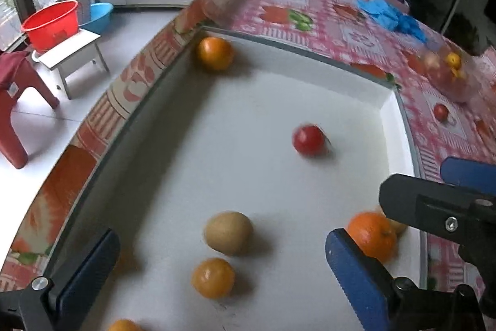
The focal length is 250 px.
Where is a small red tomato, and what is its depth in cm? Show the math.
Position in the image: (309, 141)
Edge pixels: (309, 124), (309, 155)
Apparent size = 155 - 124 = 31 px
Real size ~ 2.3 cm
Depth = focal length * real size / apparent size = 250 * 2.3 / 31 = 18.5 cm
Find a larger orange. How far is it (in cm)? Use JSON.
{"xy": [370, 229], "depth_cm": 12.5}
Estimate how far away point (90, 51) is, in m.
0.993
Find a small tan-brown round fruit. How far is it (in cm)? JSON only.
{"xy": [227, 231], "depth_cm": 12.8}
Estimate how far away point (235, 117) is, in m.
0.206
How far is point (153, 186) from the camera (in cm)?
16.6
